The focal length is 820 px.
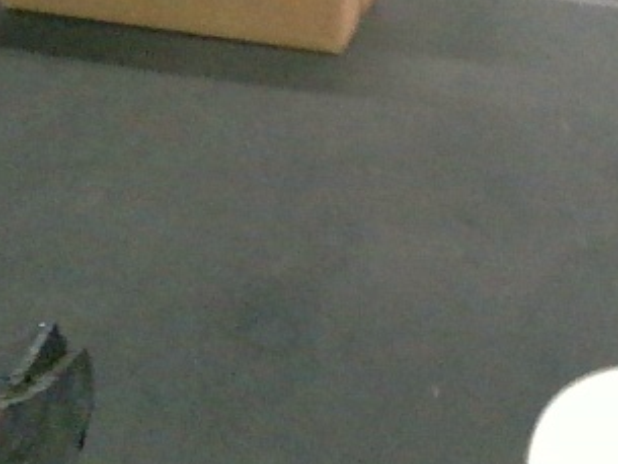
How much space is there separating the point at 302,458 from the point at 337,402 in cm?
5.0

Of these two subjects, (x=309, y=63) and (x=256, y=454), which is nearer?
(x=256, y=454)

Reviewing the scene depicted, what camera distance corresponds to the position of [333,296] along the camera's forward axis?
0.606 metres

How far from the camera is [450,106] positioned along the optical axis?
2.915 ft

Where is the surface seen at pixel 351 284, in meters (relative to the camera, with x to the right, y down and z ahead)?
(0.032, 0.039, 0.621)

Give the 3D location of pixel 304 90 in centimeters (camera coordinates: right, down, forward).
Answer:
(-0.5, -16.0, 90.6)

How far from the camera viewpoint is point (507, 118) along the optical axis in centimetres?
87.0

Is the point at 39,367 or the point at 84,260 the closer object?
the point at 39,367

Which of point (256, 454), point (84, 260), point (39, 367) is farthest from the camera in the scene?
point (84, 260)

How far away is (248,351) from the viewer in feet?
1.822

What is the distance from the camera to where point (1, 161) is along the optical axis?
75.1cm

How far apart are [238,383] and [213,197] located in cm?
22.5

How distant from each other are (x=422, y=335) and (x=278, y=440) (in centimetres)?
13.7

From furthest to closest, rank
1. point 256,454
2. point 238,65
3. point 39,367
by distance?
point 238,65 → point 256,454 → point 39,367

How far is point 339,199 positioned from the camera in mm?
718

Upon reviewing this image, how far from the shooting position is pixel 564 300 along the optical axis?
615 mm

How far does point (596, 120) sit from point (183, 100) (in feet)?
1.476

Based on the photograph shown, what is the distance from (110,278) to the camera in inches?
24.27

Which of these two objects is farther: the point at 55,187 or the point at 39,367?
the point at 55,187

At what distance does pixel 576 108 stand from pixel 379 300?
435mm

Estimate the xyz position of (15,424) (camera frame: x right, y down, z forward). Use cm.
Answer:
(-2.9, 1.9, 8.4)

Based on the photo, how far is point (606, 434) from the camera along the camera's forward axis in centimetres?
29.3

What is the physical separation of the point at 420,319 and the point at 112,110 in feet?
1.396
